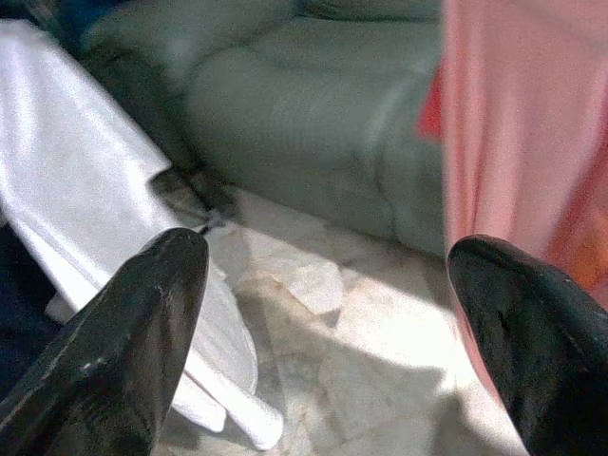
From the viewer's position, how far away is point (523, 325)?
0.232 feet

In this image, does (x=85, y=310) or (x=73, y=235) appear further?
(x=73, y=235)

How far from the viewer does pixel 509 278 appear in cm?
7.5

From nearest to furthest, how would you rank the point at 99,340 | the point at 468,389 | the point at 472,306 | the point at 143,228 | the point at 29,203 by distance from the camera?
1. the point at 99,340
2. the point at 472,306
3. the point at 29,203
4. the point at 143,228
5. the point at 468,389

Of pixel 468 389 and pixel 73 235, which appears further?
pixel 468 389

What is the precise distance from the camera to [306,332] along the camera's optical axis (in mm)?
906

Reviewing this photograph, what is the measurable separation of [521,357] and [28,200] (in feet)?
1.513

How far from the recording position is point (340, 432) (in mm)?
756

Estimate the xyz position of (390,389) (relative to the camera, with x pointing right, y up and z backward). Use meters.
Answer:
(0.173, -0.334, -0.785)

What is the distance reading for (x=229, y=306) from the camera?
0.829 m

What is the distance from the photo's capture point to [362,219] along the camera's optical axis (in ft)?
2.963

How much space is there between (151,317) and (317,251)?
994 mm

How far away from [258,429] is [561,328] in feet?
2.454

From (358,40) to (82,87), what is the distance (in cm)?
61.2

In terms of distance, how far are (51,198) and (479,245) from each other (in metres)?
0.472

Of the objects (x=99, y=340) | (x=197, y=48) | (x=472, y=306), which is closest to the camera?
(x=99, y=340)

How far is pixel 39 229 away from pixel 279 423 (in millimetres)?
588

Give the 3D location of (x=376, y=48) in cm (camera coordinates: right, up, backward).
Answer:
(15.8, 40.4, -86.4)

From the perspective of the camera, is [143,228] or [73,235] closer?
[73,235]

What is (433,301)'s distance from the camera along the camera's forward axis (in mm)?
880

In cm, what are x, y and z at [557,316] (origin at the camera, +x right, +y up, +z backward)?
(4.1, -1.5, -6.3)

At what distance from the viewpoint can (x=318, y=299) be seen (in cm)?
95.5

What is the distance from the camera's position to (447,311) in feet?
2.823
